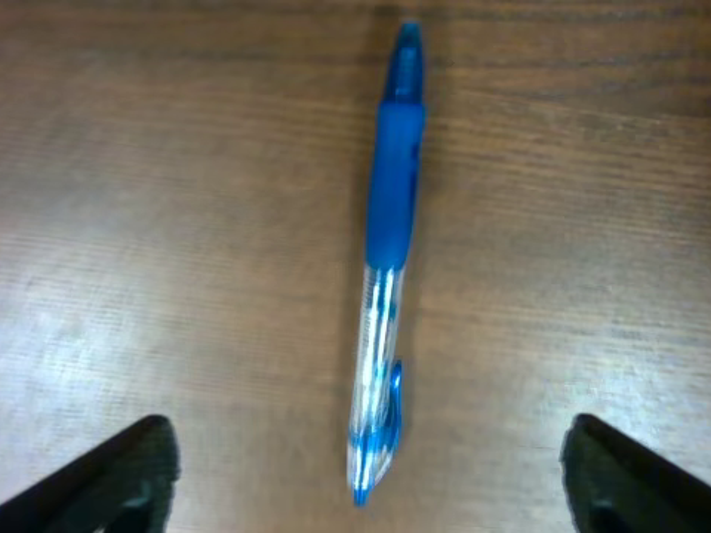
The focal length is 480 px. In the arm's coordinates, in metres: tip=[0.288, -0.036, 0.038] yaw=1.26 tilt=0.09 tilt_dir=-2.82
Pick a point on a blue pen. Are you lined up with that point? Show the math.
Blue pen: pixel (393, 191)
Where the gripper would land: (382, 327)
Gap right in the image ≈ 0.003 m
Gap up in the image ≈ 0.040 m
Image right, in the arm's axes = (cos(yaw), sin(yaw)) = (cos(1.26), sin(1.26)) = (0.306, 0.952)
Image up, in the arm's axes = (-sin(yaw), cos(yaw)) = (-0.952, 0.306)
Move = gap right × image right + gap up × image up = 0.003 × (0.306, 0.952) + 0.040 × (-0.952, 0.306) = (-0.037, 0.015) m
Target = tip + move = (0.288, -0.036) + (-0.037, 0.015) = (0.251, -0.021) m
Distance to move = √((-0.037)² + 0.015²) = 0.040 m
Lined up (within 0.02 m)? 0.040 ≥ 0.02, so no
